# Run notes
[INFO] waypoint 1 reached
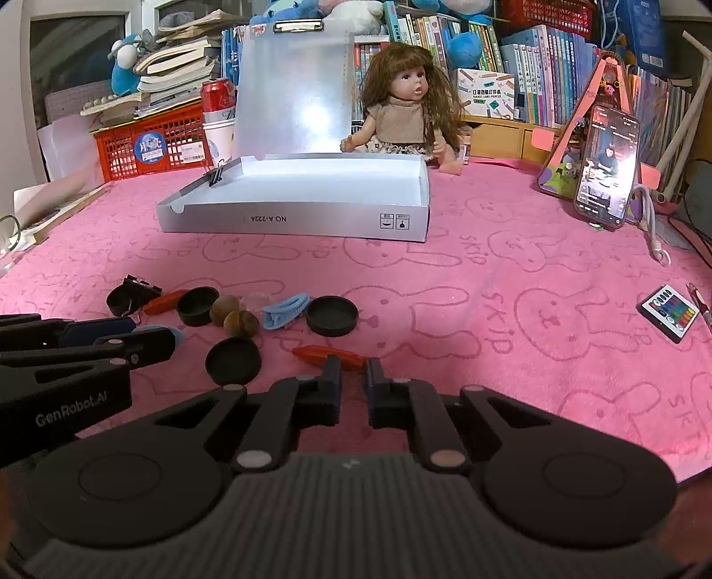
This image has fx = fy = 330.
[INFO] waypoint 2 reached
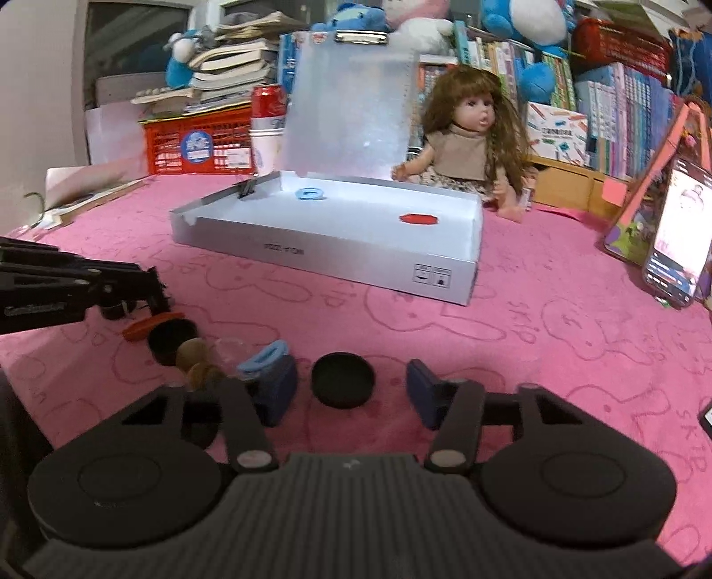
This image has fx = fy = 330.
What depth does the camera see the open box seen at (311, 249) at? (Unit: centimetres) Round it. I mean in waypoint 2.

26 cm

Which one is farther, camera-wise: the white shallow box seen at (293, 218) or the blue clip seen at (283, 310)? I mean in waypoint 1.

the white shallow box

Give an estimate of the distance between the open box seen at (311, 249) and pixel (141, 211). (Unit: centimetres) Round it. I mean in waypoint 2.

35 cm

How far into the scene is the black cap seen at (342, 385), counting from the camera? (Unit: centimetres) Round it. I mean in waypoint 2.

16 cm

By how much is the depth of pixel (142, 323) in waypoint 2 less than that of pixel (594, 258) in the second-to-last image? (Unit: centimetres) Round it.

9 cm

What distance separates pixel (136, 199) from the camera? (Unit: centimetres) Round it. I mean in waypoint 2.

50 cm

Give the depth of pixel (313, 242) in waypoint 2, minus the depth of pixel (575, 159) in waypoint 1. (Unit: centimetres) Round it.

-13 cm

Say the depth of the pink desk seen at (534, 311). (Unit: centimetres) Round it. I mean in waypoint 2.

23 cm

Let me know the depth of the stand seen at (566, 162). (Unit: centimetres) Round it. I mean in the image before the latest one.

40 cm

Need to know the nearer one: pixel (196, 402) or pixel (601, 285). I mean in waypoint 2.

pixel (196, 402)

